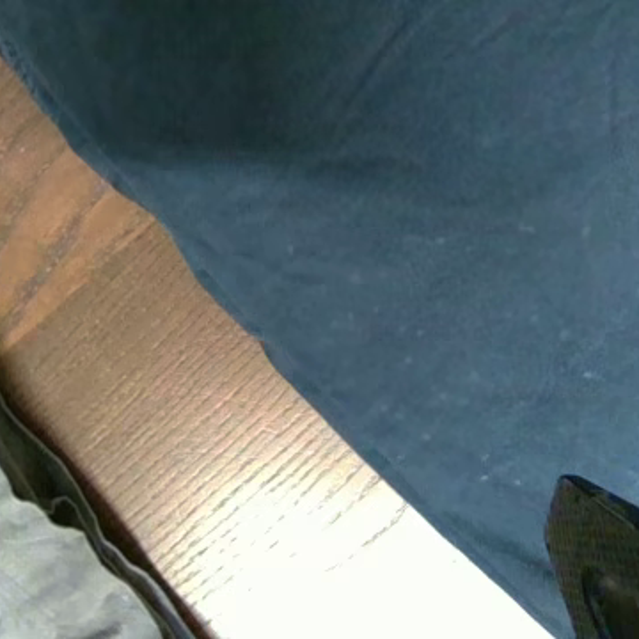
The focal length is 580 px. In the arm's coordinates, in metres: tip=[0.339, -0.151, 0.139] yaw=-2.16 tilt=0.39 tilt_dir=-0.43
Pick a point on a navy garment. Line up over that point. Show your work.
Navy garment: at (487, 196)
Going straight down, the gripper lands at: (284, 386)
Gap right in the image ≈ 0.078 m
Gap up in the image ≈ 0.077 m
Image right, in the arm's axes = (cos(yaw), sin(yaw)) = (cos(-2.16), sin(-2.16)) = (-0.556, -0.831)
Image up, in the arm's axes = (-sin(yaw), cos(yaw)) = (0.831, -0.556)
Move = gap right × image right + gap up × image up = 0.078 × (-0.556, -0.831) + 0.077 × (0.831, -0.556) = (0.021, -0.108) m
New position = tip + move = (0.339, -0.151) + (0.021, -0.108) = (0.360, -0.259) m
Distance to move = √(0.021² + (-0.108)²) = 0.110 m
Lined up before the move (within 0.02 m)? 0.110 ≥ 0.02, so no
